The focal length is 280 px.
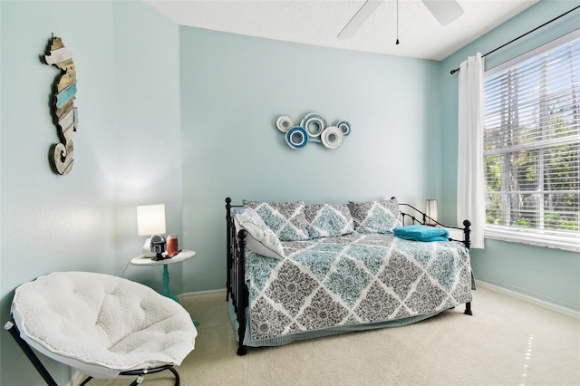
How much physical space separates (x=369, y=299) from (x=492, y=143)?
7.56 ft

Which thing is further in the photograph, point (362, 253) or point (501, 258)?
point (501, 258)

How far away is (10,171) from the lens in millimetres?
1111

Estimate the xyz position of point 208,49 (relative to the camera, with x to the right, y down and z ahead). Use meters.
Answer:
(-0.83, -1.47, 2.88)

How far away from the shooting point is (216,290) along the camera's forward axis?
2889mm

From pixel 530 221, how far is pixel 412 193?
3.89ft

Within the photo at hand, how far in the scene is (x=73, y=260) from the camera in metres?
1.59

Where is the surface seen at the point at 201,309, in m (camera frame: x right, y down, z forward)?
(-0.80, 1.05, 2.54)

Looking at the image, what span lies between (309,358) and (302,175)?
1.88 metres

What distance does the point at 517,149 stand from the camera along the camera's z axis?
9.07ft

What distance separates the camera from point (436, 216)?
331 cm

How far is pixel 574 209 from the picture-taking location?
7.70ft

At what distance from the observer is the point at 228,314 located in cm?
242

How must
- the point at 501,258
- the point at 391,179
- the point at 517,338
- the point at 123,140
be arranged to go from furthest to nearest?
the point at 391,179
the point at 501,258
the point at 123,140
the point at 517,338

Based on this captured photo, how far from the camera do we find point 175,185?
8.86 feet

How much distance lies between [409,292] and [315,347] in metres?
0.83

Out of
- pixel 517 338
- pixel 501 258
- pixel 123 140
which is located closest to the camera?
pixel 517 338

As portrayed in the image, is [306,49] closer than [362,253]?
No

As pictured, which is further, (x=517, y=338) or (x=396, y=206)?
(x=396, y=206)

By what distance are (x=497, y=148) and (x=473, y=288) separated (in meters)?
1.56

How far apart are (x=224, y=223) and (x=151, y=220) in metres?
0.84

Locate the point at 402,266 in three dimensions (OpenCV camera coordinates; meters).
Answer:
(0.85, 0.56, 2.13)

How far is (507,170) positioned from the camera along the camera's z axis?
2.88 meters
